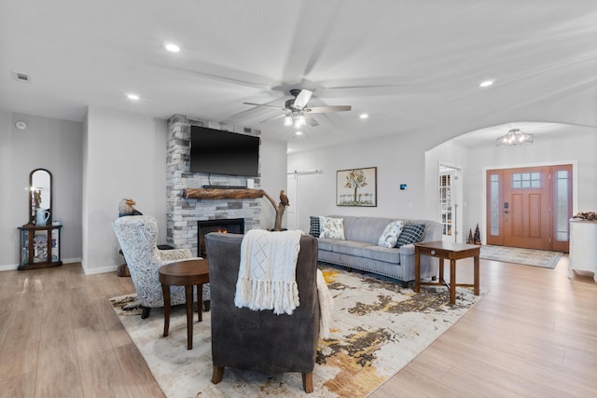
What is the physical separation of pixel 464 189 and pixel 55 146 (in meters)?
8.86

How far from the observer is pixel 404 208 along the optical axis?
18.7ft

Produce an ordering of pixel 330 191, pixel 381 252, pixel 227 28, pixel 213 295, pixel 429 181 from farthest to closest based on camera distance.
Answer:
pixel 330 191, pixel 429 181, pixel 381 252, pixel 227 28, pixel 213 295

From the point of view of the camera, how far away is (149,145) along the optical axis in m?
4.91

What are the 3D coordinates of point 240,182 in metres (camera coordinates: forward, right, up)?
(5.57, -1.10, 0.32)

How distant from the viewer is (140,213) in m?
4.44

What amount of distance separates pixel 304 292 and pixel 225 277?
47 centimetres

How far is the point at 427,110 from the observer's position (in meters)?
4.41

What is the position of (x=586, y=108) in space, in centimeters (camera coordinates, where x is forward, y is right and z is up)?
(364, 355, 112)

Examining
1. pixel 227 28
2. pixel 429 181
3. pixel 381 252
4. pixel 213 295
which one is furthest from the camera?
pixel 429 181

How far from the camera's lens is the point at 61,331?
260cm

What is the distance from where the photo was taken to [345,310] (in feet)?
10.2

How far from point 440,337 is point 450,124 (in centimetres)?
377

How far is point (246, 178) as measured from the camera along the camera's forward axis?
565 cm

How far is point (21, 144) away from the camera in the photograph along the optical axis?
4.79 meters

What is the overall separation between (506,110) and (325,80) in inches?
113

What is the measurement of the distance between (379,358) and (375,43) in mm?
2552

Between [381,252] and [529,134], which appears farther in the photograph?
[529,134]

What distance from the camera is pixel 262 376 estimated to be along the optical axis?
1.97 meters

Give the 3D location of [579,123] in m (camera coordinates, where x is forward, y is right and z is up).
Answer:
(3.70, 3.53, 0.95)

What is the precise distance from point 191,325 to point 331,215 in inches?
174

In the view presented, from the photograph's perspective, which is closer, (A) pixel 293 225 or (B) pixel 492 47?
(B) pixel 492 47

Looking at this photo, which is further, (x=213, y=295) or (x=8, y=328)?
(x=8, y=328)
